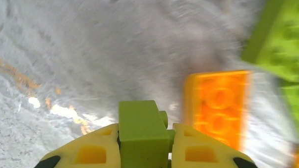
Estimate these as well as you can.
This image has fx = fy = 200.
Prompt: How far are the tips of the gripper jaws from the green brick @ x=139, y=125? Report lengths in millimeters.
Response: 18 mm

